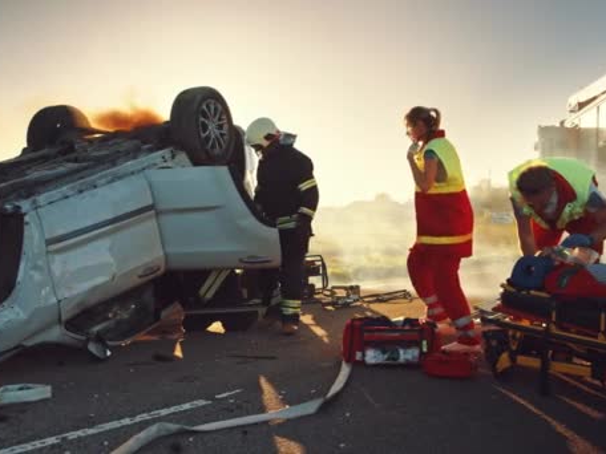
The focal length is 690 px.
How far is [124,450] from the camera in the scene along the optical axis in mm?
2735

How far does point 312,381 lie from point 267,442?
1060mm

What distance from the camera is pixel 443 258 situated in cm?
467

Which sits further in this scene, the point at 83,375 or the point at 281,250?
the point at 281,250

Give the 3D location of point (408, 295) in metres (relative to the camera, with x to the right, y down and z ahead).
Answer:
(1.21, 0.78, 7.84)

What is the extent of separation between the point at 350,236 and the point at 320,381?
1137cm

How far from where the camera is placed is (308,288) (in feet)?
25.5

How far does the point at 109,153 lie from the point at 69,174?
57 centimetres

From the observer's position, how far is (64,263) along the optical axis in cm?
445

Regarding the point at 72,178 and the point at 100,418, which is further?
the point at 72,178

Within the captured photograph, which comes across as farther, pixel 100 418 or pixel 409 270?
pixel 409 270

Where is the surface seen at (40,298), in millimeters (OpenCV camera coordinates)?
(-1618, 438, 4292)

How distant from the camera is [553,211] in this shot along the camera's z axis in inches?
158

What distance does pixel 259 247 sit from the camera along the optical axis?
548 centimetres

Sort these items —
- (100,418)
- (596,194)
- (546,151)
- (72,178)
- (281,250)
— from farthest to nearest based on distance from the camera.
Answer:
(546,151) > (281,250) > (72,178) > (596,194) > (100,418)

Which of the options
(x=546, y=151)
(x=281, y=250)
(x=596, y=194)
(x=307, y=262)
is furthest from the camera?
(x=546, y=151)

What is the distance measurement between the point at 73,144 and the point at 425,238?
293 cm

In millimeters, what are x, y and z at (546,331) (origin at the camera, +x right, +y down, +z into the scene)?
(1195, 511, 3342)

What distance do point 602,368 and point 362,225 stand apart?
1345 cm

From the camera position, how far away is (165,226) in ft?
17.2

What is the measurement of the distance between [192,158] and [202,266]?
3.03 feet

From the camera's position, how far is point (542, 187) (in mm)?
3786

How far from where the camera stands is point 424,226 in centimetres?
481
